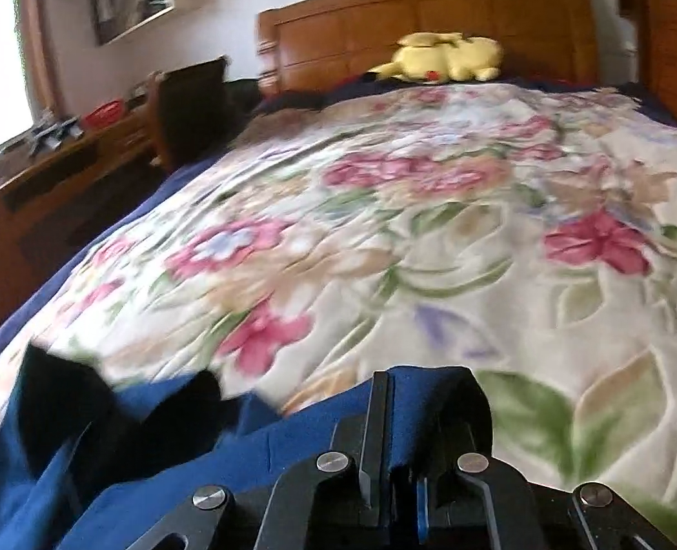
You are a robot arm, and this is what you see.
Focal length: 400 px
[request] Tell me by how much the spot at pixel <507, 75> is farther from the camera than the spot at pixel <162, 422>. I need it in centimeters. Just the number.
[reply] 107.4
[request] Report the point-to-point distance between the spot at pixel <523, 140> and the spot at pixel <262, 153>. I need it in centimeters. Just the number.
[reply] 67.7
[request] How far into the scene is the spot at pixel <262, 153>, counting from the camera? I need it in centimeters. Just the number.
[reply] 107.6
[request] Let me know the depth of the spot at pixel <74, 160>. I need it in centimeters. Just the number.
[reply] 126.7
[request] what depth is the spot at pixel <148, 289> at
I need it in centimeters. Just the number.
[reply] 54.9
